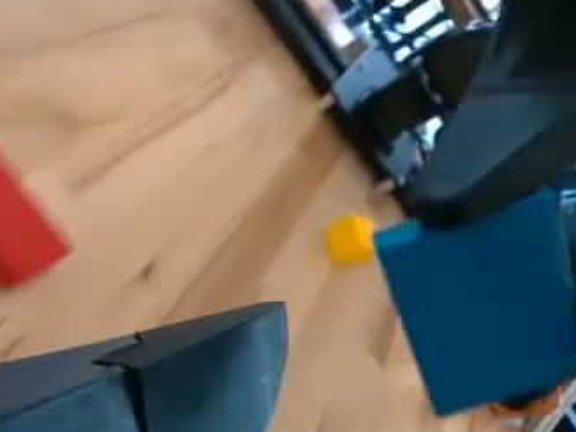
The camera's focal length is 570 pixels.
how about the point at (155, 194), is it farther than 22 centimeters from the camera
yes
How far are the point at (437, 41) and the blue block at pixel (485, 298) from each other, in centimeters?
approx. 47.9 centimeters
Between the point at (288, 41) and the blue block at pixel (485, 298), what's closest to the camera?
the blue block at pixel (485, 298)
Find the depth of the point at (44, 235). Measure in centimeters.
approx. 27.6 centimeters
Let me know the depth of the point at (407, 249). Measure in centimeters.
approx. 9.4 centimeters
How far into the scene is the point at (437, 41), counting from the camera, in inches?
approx. 20.7 inches
